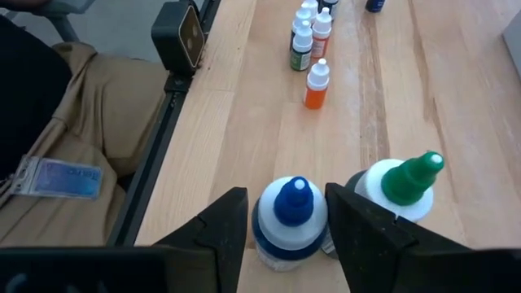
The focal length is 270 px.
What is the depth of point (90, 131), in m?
0.511
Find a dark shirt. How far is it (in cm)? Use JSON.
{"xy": [35, 70], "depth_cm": 46.5}
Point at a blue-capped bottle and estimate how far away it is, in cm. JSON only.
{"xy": [290, 208], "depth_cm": 9.2}
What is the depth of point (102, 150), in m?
0.531
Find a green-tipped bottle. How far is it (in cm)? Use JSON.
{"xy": [409, 178], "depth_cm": 9.0}
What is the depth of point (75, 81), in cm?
52.7
